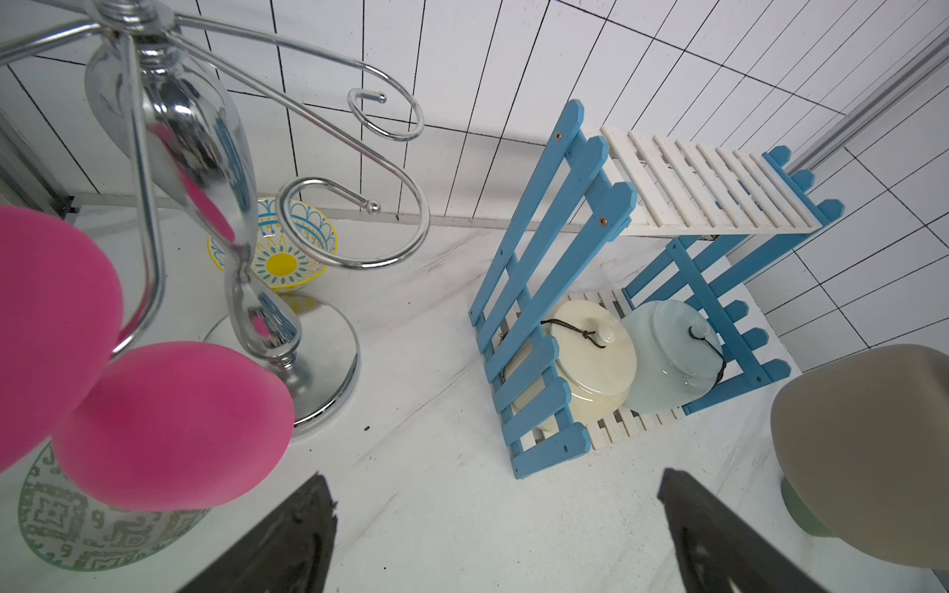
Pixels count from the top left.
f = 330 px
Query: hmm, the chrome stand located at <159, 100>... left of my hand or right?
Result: left
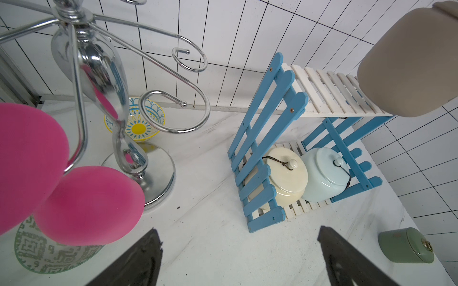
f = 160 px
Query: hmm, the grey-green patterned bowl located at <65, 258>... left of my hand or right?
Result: left
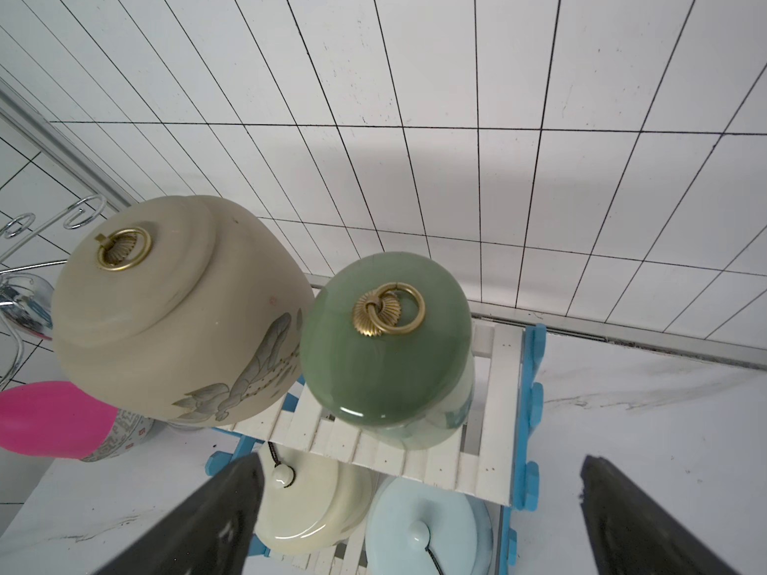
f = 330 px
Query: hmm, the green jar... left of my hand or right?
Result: left
